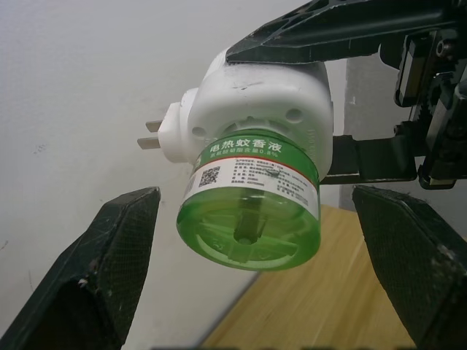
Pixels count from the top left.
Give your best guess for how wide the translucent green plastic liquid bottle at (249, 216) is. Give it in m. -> 0.039 metres.
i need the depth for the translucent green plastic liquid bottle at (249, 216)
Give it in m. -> 0.078 metres.
